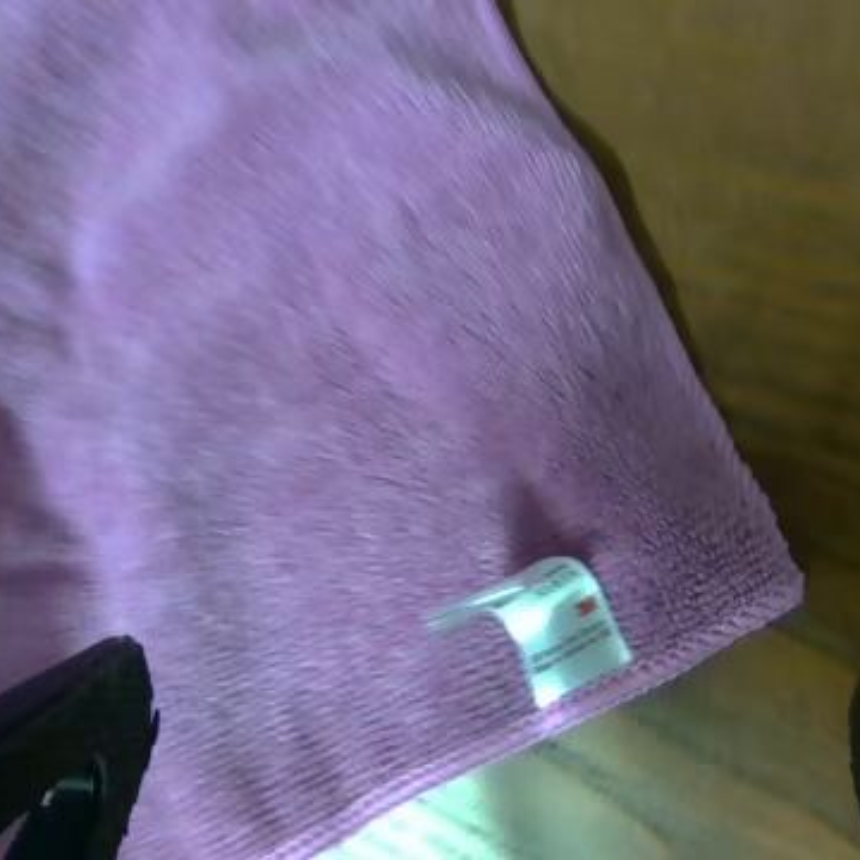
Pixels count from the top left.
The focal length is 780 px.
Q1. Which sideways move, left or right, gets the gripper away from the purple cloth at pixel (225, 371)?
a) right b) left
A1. a

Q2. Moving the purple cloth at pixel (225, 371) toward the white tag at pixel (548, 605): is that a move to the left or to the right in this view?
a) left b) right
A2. b

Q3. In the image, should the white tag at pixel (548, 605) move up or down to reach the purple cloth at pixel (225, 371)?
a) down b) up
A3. b

